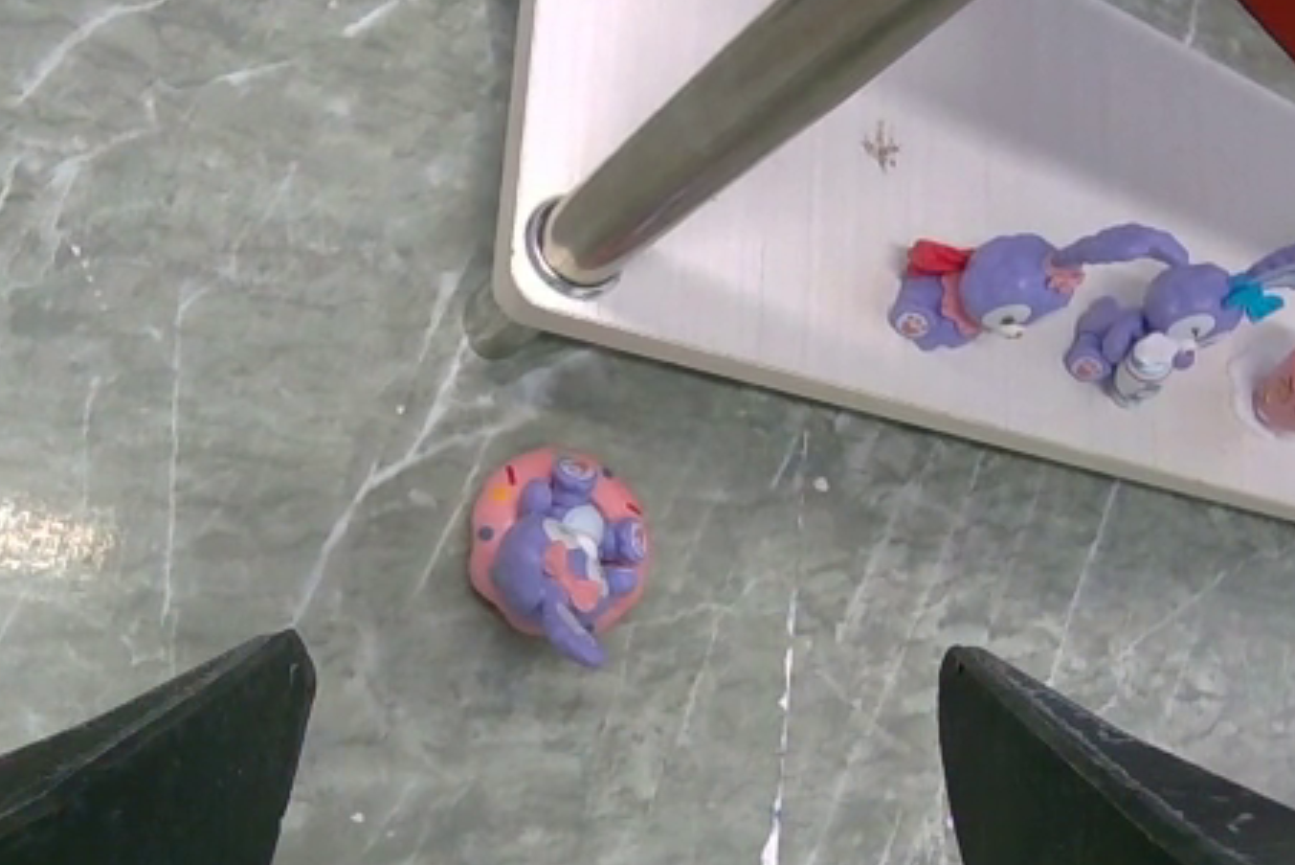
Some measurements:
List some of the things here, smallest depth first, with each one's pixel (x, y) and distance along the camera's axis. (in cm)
purple rabbit figurine: [561, 550], 32.4 cm
purple rabbit figurine: [948, 297], 36.4 cm

